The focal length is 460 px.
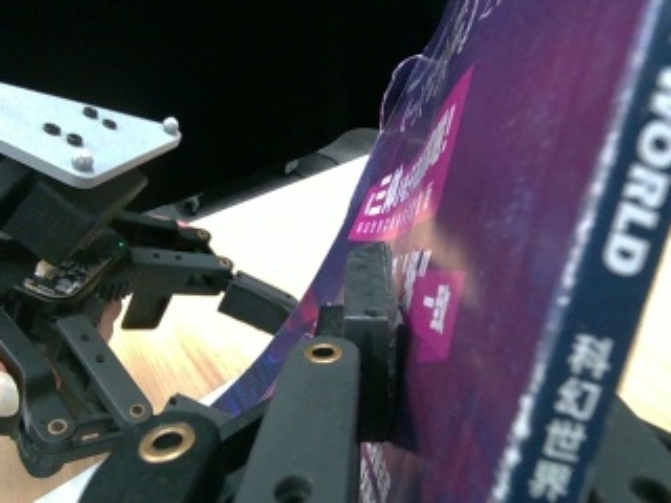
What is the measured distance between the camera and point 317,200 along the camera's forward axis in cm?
44.2

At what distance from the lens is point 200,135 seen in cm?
137.8

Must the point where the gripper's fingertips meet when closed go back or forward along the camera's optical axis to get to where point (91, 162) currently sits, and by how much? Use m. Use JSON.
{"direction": "forward", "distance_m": 0.040}

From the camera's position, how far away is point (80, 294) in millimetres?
172

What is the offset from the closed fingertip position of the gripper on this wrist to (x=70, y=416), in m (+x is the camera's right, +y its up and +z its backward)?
(-0.098, -0.044, -0.034)

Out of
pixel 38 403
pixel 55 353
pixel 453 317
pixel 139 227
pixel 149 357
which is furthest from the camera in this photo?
pixel 149 357

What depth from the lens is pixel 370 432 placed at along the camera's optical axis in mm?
83

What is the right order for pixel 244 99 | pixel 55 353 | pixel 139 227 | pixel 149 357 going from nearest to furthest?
pixel 55 353, pixel 139 227, pixel 149 357, pixel 244 99

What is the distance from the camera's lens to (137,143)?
0.17 metres

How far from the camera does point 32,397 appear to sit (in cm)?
14.4

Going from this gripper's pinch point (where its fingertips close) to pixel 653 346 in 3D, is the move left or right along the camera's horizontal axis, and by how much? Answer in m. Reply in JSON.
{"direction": "right", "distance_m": 0.177}

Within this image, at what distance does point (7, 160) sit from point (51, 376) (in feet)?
0.22

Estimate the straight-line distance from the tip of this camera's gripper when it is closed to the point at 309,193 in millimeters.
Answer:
351

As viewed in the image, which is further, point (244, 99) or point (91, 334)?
point (244, 99)

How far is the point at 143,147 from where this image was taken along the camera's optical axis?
174mm

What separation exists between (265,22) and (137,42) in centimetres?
35.5

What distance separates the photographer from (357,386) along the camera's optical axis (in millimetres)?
67

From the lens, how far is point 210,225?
1.383 ft

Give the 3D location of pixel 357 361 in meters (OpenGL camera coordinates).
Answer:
(0.004, -0.017, -0.072)

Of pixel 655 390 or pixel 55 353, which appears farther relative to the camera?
pixel 655 390

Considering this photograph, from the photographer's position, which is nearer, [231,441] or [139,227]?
[231,441]

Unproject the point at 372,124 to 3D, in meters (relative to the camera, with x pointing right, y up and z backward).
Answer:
(0.144, 0.486, -1.742)

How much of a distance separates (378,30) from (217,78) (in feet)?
1.82

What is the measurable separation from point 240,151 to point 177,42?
0.38 meters

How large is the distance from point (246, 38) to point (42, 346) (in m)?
1.30

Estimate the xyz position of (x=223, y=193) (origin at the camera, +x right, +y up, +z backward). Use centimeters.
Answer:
(-36.6, 19.0, -153.4)

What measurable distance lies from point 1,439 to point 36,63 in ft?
3.46
